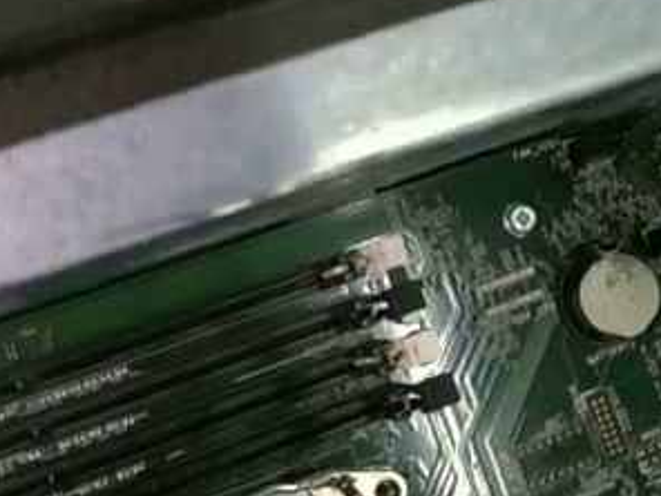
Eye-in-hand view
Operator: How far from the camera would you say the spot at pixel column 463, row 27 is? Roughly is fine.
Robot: 49mm.
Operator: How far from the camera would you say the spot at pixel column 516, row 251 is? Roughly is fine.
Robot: 214mm.
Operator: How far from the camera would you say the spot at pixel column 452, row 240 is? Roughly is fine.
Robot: 210mm.
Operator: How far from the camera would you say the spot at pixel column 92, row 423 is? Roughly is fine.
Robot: 180mm.
